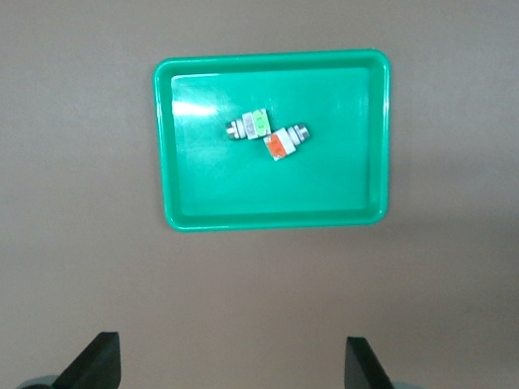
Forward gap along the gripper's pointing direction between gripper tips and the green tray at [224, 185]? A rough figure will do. Approx. 0.44 m.
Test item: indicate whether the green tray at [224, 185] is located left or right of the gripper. I'm going with left.
